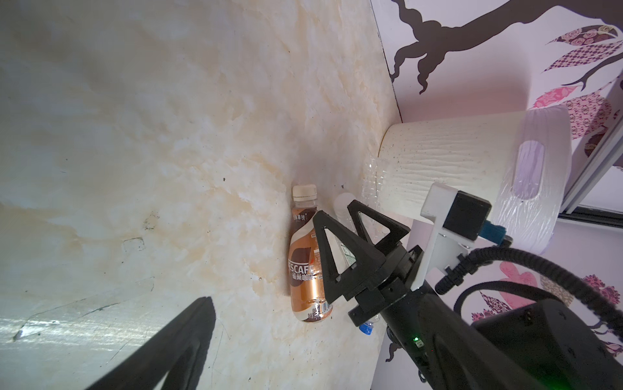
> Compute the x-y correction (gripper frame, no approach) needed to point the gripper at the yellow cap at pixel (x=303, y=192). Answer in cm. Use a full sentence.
The alignment correction needed for the yellow cap at pixel (x=303, y=192) in gripper coordinates is 1.2 cm left and 5.2 cm down.
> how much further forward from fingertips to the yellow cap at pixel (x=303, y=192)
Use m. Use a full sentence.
For the fingertips to be even with the yellow cap at pixel (x=303, y=192), the arm must advance 0.198 m.
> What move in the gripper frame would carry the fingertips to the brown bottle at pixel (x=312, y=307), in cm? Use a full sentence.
The fingertips will meet the brown bottle at pixel (x=312, y=307) after a gripper-frame move of 0.1 cm left, 17.0 cm down and 12.4 cm forward.
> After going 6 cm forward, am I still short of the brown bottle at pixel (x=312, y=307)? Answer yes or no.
Yes.
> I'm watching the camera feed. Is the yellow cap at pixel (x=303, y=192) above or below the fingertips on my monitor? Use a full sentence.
In the picture, the yellow cap at pixel (x=303, y=192) is above the fingertips.
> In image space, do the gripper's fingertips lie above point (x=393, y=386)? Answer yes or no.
Yes.
